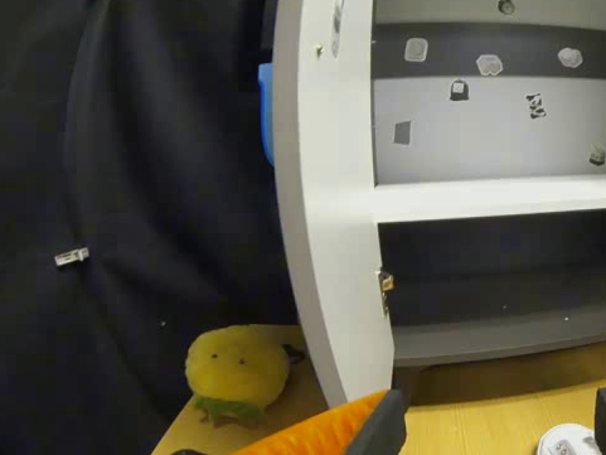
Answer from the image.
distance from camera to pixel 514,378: 53.6 cm.
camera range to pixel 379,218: 44.6 cm.
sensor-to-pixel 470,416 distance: 48.7 cm.
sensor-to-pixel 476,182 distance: 61.2 cm.
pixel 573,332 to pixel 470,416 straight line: 20.7 cm.
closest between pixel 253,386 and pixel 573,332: Pixel 573,332.
